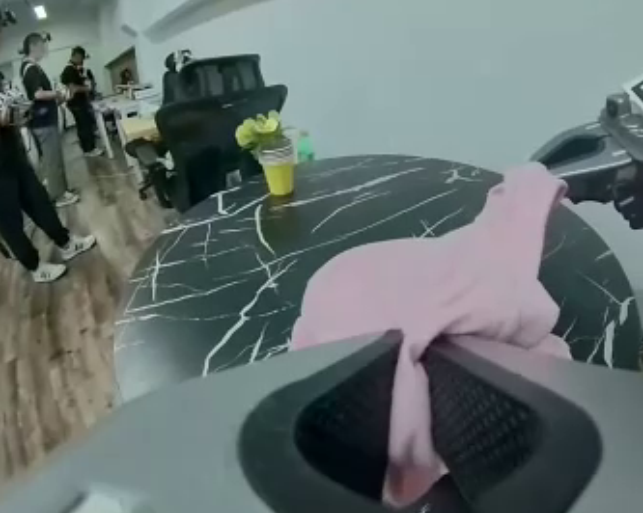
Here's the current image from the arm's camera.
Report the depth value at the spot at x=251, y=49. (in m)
1.532 metres
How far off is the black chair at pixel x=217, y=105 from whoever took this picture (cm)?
95.2 centimetres
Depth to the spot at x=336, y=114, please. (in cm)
128.3 centimetres
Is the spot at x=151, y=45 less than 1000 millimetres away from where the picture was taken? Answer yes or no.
No
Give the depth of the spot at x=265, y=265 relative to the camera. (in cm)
45.5 centimetres
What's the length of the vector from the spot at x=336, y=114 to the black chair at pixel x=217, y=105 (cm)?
57.4 centimetres
